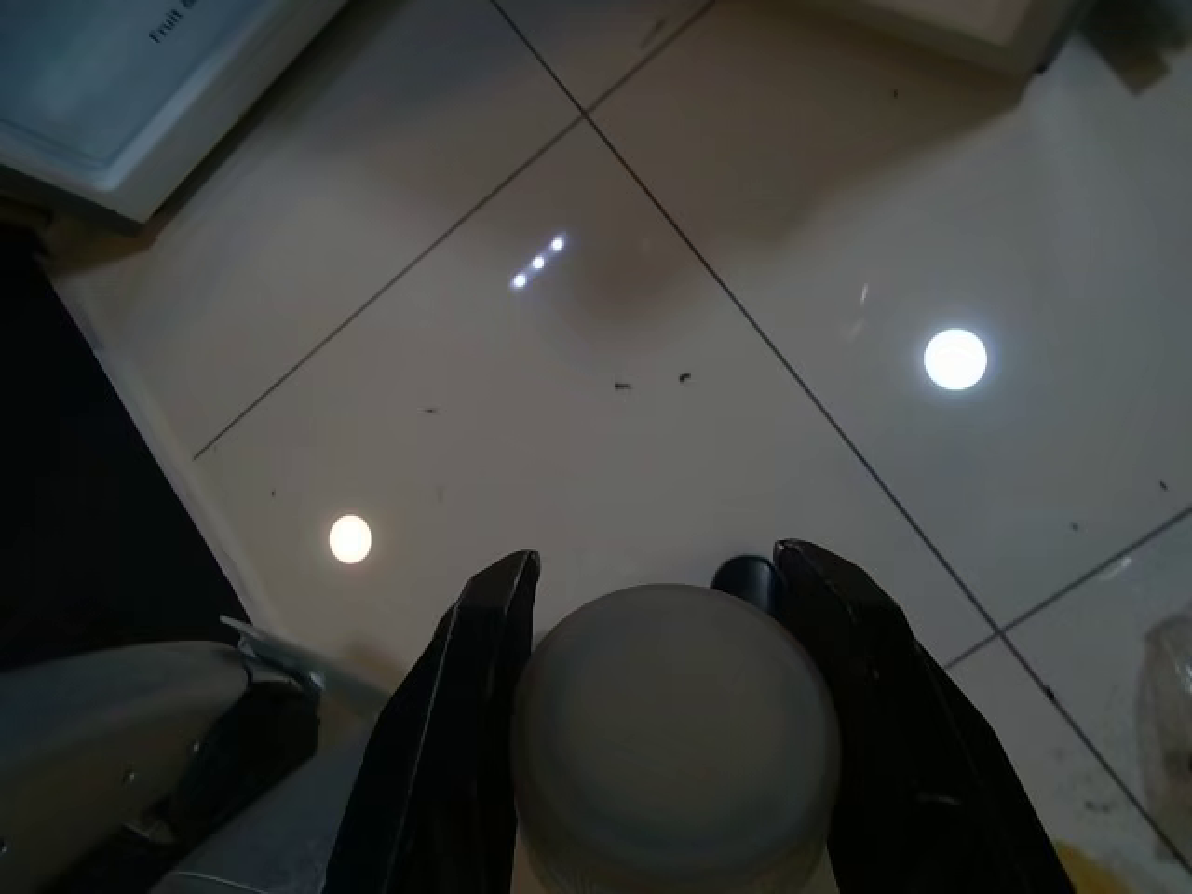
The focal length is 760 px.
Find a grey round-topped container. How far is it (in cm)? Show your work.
Location: (677, 740)
Endpoints: (513, 739), (837, 739)
Span in the image = 837 − 513 = 324 px
Real span ≈ 3.3 cm
Distance = focal length × real span / span in the image = 760 × 3.3 / 324 = 7.7 cm
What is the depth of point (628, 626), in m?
0.086
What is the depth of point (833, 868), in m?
0.082
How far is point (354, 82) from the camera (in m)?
0.771
